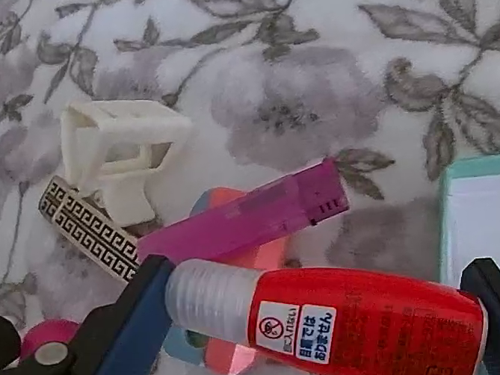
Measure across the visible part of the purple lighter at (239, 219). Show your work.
Actual size ≈ 1.8 cm
Opposite edges: (232, 201), (251, 247)
Apparent size = √((251 − 232)² + (247 − 201)²) = 50 px
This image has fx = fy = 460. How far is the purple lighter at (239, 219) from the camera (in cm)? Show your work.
Distance from the camera = focal length × actual size ÷ apparent size = 460 × 1.8 ÷ 50 = 16.6 cm
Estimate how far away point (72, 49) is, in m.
0.246
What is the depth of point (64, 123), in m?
0.168
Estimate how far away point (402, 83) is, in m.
0.191
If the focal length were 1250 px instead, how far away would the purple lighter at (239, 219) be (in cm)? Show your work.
Distance from the camera = focal length × actual size ÷ apparent size = 1250 × 1.8 ÷ 50 = 45.0 cm
